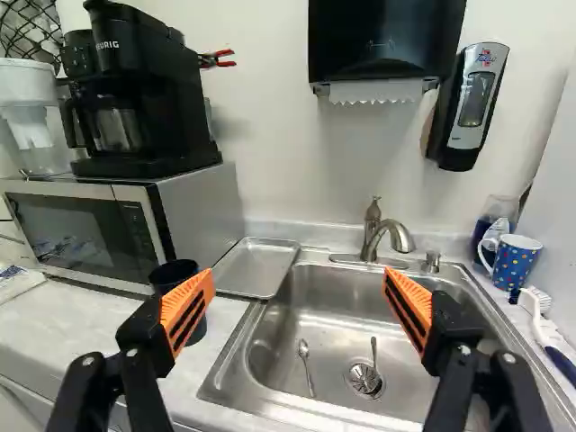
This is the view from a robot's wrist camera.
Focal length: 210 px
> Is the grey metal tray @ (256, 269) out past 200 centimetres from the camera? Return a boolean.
False
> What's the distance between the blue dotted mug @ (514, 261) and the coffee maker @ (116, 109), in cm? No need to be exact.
111 centimetres
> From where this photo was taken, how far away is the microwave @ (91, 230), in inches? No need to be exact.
20 inches
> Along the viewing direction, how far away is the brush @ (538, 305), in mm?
507 millimetres
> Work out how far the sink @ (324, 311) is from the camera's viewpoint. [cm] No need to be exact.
78 centimetres
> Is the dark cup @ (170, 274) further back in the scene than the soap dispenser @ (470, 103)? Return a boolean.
False
